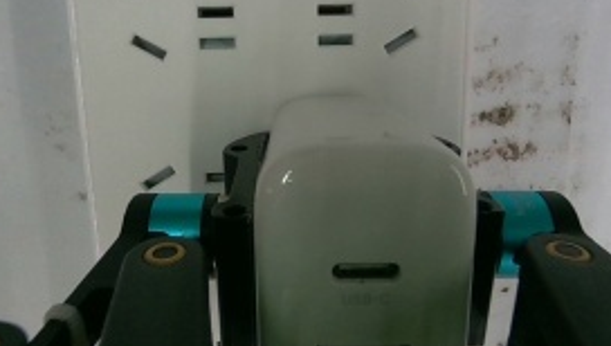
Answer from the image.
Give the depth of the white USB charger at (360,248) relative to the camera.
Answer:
The white USB charger at (360,248) sits about 6.8 cm away.
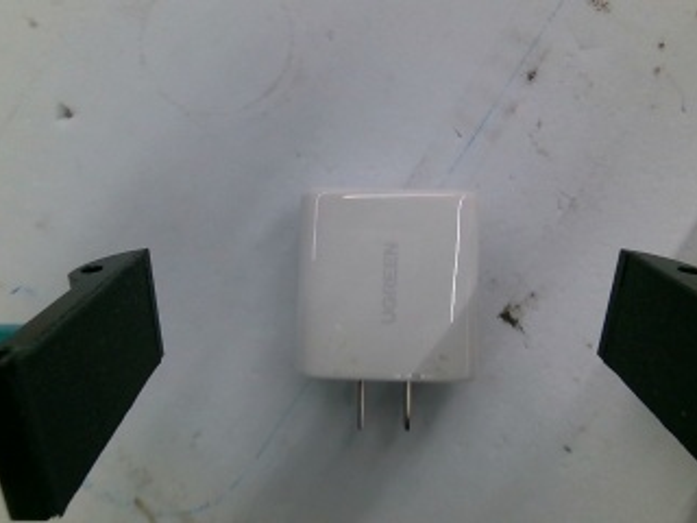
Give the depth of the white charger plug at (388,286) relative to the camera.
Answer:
The white charger plug at (388,286) sits about 11.7 cm away.
